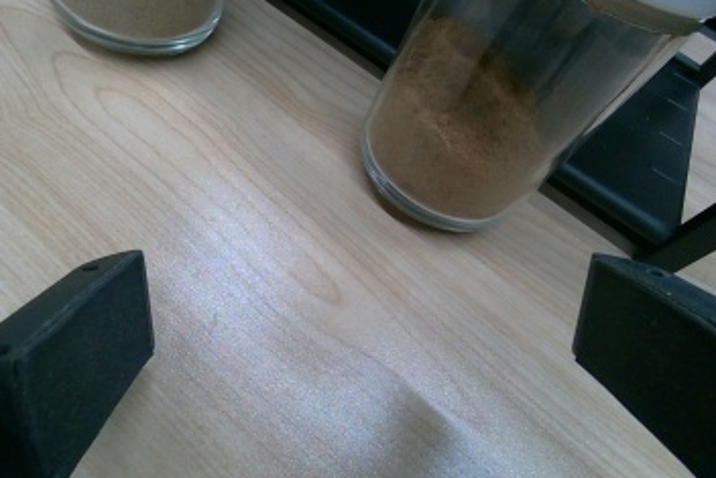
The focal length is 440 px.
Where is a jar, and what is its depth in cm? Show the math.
Location: (135, 21)
Opposite edges: (68, 22), (216, 22)
Apparent size = 216 - 68 = 148 px
Physical size ≈ 4.9 cm
Distance from the camera = focal length · physical size / apparent size = 440 · 4.9 / 148 = 14.6 cm
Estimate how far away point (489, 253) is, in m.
0.152
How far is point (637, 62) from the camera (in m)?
0.095
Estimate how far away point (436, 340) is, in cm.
12.5
